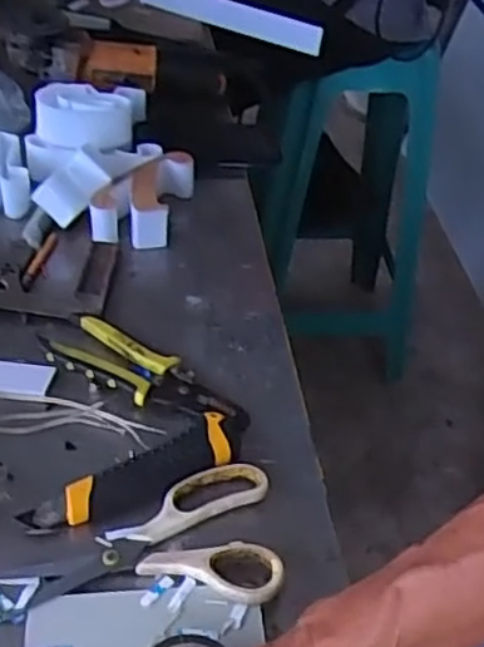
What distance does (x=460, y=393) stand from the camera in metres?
1.76

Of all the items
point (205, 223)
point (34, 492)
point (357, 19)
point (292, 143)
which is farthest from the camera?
point (292, 143)

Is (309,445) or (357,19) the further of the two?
(357,19)

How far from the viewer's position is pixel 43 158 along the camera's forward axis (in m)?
0.84

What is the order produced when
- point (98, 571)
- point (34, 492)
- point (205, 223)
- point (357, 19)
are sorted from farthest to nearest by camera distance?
point (357, 19)
point (205, 223)
point (34, 492)
point (98, 571)

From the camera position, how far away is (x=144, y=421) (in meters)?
0.60

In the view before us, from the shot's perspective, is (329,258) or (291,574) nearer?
(291,574)

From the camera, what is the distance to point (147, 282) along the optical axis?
736mm

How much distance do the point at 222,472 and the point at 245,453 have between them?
0.112 feet

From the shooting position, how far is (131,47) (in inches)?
38.44

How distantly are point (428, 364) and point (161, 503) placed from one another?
4.386 feet

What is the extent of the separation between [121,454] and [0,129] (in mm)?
444

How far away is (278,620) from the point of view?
1.645 ft

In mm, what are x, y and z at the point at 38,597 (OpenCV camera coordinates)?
(-124, 166, 490)

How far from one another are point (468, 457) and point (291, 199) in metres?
0.66

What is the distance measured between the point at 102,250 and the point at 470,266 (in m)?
1.32

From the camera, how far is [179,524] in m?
0.54

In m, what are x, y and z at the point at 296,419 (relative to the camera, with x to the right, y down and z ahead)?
(0.042, 0.075, 0.629)

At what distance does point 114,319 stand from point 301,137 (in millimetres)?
979

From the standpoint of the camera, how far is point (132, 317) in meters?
0.68

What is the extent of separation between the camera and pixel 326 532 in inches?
21.43

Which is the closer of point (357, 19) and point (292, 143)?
point (357, 19)

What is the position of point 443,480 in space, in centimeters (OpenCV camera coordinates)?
(39.7, 31.1, 159.5)
